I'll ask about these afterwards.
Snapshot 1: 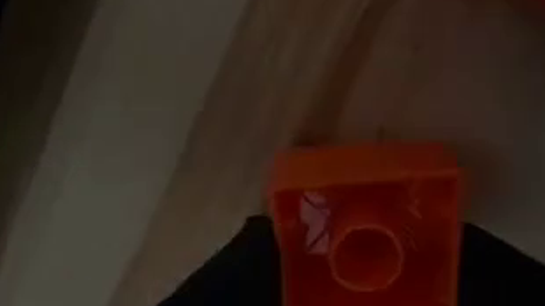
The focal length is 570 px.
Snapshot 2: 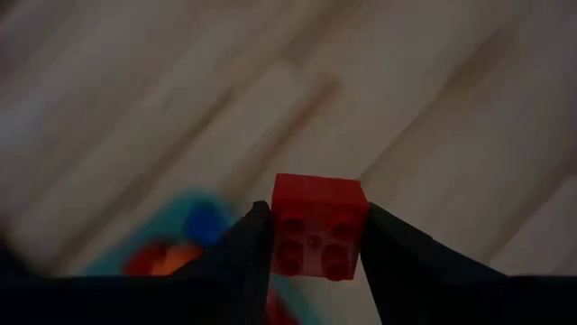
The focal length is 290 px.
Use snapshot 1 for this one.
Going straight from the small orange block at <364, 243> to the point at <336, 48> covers 37 millimetres.
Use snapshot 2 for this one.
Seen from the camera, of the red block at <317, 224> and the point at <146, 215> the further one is the point at <146, 215>.
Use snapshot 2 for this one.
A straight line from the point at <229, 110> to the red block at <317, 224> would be 210 millimetres long.
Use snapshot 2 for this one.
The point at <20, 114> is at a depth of 284 millimetres.
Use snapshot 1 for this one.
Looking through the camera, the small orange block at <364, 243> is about 97 millimetres away.
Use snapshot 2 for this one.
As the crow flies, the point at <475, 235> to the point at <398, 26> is 210 millimetres.
